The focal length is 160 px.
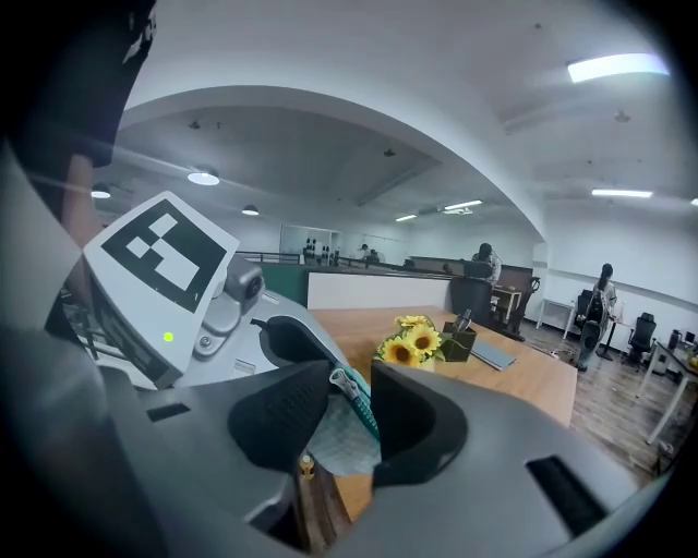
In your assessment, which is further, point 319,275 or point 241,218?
point 241,218

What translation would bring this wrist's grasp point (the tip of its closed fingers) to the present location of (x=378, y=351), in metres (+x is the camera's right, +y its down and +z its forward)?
(0.084, 0.146, 0.321)

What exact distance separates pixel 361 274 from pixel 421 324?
1.883 ft

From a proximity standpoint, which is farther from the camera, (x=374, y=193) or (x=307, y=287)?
(x=374, y=193)

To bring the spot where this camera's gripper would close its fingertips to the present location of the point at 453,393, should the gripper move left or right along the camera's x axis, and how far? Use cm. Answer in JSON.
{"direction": "right", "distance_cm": 4.9}

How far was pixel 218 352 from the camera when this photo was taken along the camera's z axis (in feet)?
0.248

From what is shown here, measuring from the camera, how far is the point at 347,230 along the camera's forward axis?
4.452m

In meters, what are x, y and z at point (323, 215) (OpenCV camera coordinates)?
(-0.730, -1.710, 4.197)

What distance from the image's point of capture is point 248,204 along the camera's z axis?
3.556 metres

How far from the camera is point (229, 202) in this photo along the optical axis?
11.108 feet

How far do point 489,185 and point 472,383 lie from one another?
2.272 meters

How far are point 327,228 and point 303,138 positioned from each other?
232.9 cm

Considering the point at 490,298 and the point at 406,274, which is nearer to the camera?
the point at 406,274

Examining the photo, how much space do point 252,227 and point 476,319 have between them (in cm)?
483.0

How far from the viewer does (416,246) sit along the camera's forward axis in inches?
185.49

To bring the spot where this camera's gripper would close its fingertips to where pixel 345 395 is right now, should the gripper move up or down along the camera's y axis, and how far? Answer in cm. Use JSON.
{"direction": "down", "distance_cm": 3.4}

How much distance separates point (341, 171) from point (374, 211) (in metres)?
1.646

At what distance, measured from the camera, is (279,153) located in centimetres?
245.5

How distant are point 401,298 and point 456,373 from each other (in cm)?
69.9

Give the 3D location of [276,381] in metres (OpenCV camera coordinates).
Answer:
(-0.033, 0.046, 0.063)

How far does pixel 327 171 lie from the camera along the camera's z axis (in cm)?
313.8

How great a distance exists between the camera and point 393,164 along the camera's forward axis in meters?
2.698

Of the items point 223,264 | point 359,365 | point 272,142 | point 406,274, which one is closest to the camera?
point 223,264

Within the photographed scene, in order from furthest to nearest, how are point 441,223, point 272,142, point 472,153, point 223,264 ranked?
point 441,223
point 272,142
point 472,153
point 223,264

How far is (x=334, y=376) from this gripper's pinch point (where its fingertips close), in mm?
25

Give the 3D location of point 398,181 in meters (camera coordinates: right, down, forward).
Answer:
(1.043, -2.136, 3.213)

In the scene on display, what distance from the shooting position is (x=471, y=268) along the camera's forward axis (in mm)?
1206
